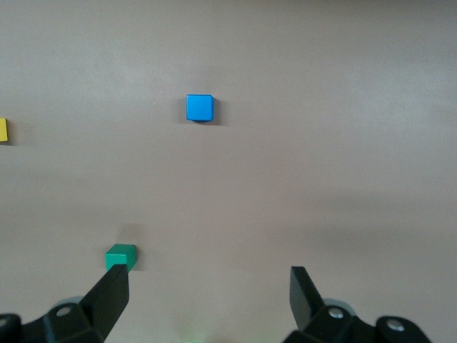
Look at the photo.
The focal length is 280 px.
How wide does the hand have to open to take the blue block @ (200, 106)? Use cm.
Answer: 5.5
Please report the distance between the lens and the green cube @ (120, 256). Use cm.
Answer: 60.5
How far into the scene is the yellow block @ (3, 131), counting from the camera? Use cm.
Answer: 60.2
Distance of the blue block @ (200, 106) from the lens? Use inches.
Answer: 21.0
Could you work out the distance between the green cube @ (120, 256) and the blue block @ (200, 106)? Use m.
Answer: 0.370
